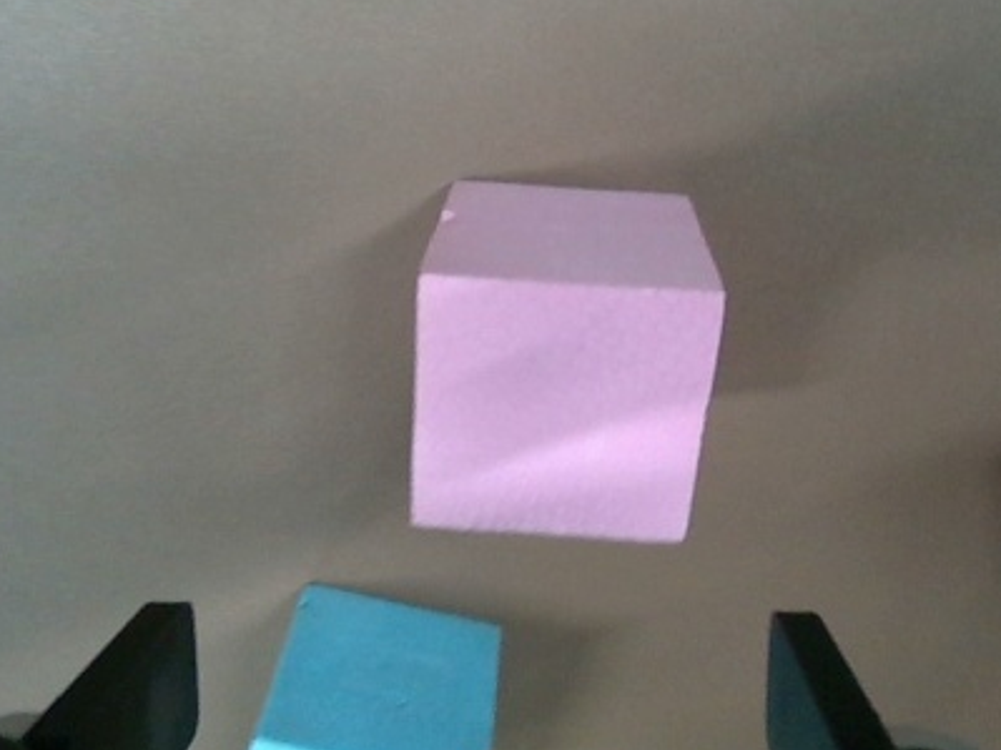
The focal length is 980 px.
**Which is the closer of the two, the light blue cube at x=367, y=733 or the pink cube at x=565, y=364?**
The pink cube is nearer the lens.

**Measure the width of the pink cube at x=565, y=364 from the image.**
Looks like 2.4 inches.

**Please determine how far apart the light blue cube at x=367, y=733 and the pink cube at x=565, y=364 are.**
Just about 5.0 inches.

